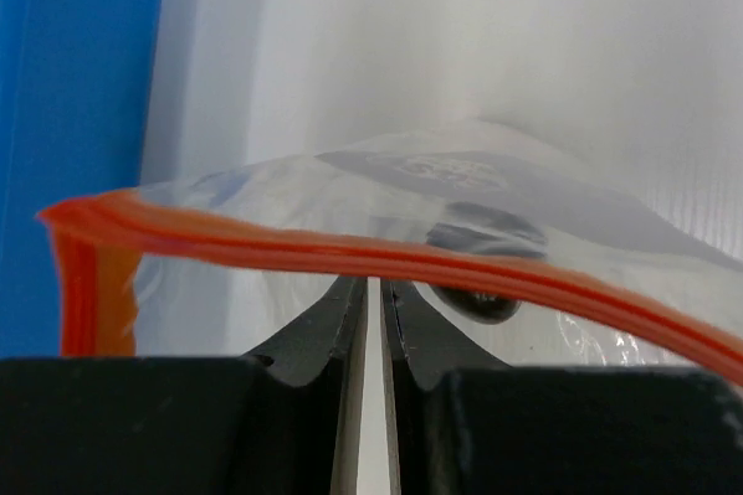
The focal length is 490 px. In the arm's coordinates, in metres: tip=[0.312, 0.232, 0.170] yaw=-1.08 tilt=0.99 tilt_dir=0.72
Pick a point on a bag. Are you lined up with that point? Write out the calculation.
Bag: pixel (472, 210)
Going straight down, the gripper lands at: (455, 253)
Error right in the picture ≈ 0.009 m
Error up in the picture ≈ 0.026 m
Picture right, in the arm's axes = (cos(yaw), sin(yaw)) = (cos(-1.08), sin(-1.08)) = (0.471, -0.882)
Picture up, in the arm's axes = (-sin(yaw), cos(yaw)) = (0.882, 0.471)
Move = error right × picture right + error up × picture up = 0.009 × (0.471, -0.882) + 0.026 × (0.882, 0.471) = (0.027, 0.004) m
New position = tip + move = (0.312, 0.232) + (0.027, 0.004) = (0.339, 0.236) m
Distance to move = √(0.027² + 0.004²) = 0.027 m
Lined up (within 0.02 m)? 0.027 ≥ 0.02, so no
